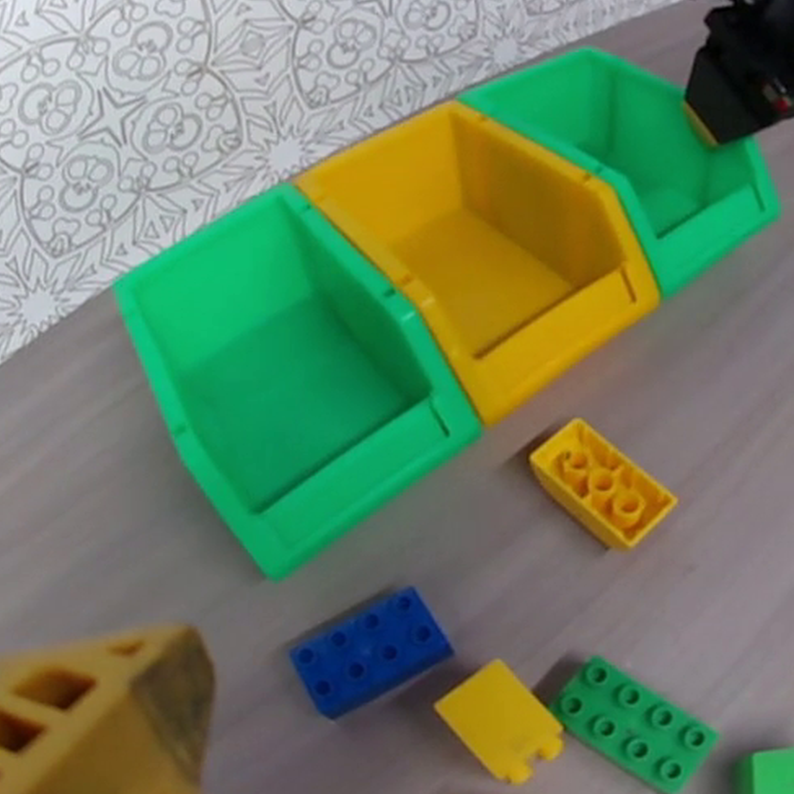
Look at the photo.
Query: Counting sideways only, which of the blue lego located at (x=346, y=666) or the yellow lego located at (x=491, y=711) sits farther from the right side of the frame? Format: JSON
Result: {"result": "the blue lego"}
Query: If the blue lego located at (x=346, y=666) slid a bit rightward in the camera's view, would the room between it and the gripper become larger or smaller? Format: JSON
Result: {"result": "smaller"}
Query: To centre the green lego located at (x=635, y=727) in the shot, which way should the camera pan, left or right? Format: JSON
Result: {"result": "right"}
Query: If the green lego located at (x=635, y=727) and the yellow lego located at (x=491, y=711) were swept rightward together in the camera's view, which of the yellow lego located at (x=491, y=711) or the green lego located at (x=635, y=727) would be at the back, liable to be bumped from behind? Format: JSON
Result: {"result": "the yellow lego"}
